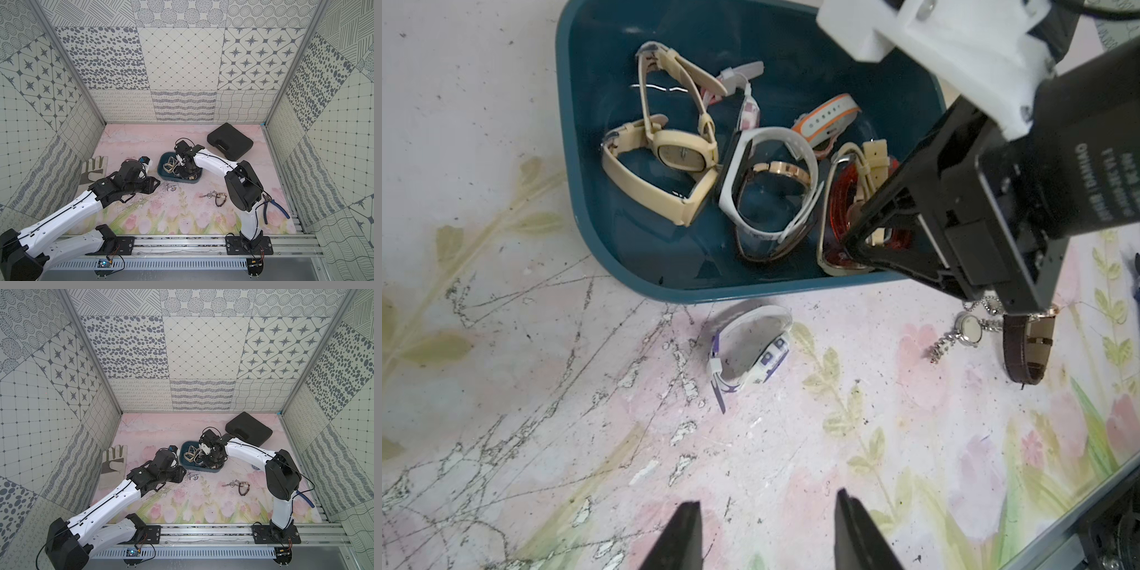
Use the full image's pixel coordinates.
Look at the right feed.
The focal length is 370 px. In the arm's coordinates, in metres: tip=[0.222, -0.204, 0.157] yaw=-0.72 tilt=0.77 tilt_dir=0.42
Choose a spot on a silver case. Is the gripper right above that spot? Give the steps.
Silver case: pixel (872, 159)
Spot straight below the gripper: (680, 449)
Offset right in the image ≈ 0.106 m
Offset up in the image ≈ 0.172 m
Image right, in the arm's axes = (cos(yaw), sin(yaw)) = (cos(-0.72), sin(-0.72)) = (0.752, -0.659)
Image up, in the arm's axes = (-sin(yaw), cos(yaw)) = (0.659, 0.752)
Move = offset right × image right + offset up × image up = 0.106 × (0.752, -0.659) + 0.172 × (0.659, 0.752) = (0.193, 0.059) m
Goal = tip + move = (0.222, -0.204) + (0.193, 0.059) = (0.415, -0.145) m
Length of the move = √(0.193² + 0.059²) = 0.202 m
Lined up (within 0.02 m)? 0.202 ≥ 0.02, so no
